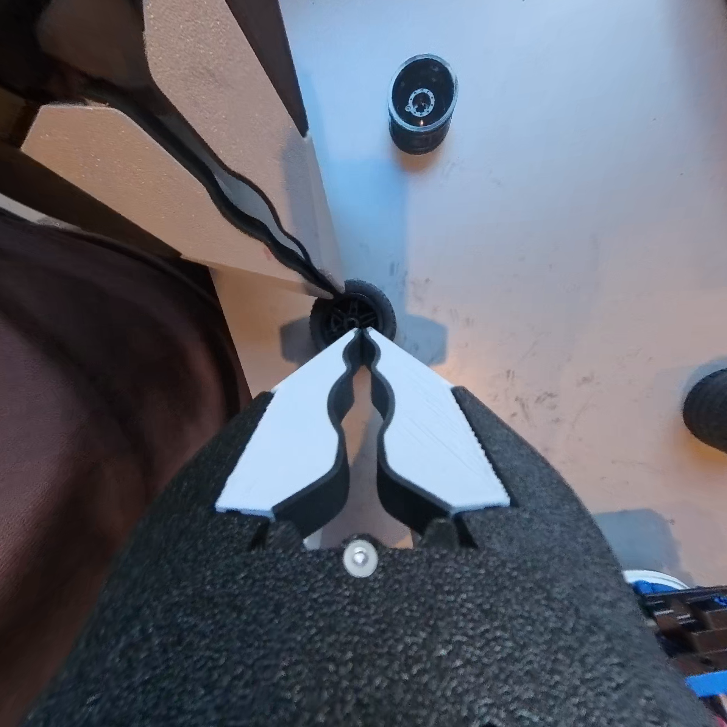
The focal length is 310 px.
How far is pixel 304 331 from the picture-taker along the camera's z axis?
177mm

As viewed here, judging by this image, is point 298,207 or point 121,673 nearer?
point 121,673

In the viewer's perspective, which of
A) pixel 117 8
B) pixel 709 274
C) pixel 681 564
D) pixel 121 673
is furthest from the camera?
pixel 681 564

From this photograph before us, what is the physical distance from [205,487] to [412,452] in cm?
4.8

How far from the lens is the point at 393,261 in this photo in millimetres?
166

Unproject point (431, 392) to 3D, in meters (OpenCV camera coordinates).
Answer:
(0.021, 0.009, 0.096)

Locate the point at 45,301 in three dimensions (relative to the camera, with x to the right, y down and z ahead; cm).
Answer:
(-17.1, -3.3, 16.4)

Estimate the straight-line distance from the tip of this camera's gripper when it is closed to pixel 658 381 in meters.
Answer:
0.156

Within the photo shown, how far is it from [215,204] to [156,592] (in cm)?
10.0

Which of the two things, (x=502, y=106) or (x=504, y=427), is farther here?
(x=502, y=106)

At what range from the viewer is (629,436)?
0.164 meters

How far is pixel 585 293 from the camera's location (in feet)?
0.516

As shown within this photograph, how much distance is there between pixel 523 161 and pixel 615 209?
0.051m

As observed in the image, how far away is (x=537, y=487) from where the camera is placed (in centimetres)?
6.8

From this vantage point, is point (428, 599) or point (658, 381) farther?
point (658, 381)

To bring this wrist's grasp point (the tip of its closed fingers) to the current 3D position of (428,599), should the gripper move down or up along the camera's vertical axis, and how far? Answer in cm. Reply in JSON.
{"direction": "down", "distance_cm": 5.0}

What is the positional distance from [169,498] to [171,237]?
0.264 feet

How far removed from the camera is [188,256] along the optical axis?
0.105 m

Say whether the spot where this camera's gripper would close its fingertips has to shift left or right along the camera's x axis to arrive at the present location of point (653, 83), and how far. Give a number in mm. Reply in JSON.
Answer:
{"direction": "right", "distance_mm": 135}

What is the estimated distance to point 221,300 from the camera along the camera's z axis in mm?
180

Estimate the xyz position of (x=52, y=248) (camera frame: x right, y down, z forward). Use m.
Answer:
(-0.192, -0.071, 0.188)

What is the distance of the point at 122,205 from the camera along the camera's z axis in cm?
9.0

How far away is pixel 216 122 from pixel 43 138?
0.041 meters

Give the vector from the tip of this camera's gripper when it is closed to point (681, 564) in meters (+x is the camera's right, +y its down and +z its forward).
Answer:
(0.178, 0.126, 0.017)

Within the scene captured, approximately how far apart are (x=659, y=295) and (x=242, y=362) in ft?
0.741

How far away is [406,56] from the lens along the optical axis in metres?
0.152

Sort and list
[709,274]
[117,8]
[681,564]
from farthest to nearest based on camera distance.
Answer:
[681,564] > [709,274] > [117,8]
